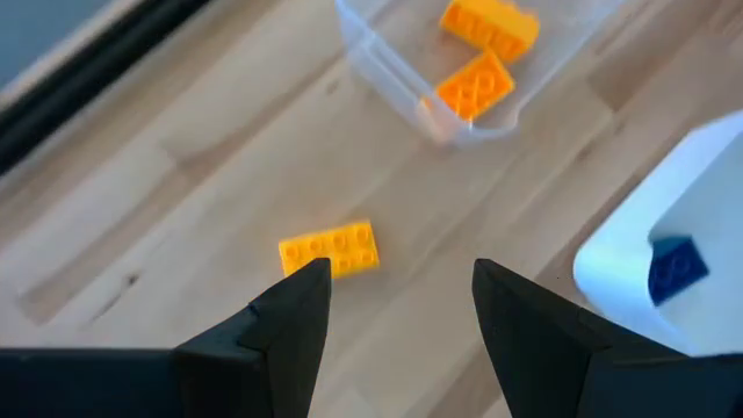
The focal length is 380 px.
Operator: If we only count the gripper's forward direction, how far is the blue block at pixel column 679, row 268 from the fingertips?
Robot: 15 centimetres
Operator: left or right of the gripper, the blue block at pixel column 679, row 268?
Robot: Right
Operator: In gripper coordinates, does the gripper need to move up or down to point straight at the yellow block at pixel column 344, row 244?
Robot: Down
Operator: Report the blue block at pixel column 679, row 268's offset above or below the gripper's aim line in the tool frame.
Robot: Down: 8 centimetres
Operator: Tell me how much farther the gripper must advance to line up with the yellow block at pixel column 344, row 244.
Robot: 14 centimetres
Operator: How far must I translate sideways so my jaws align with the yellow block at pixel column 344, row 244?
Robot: Left: 3 centimetres
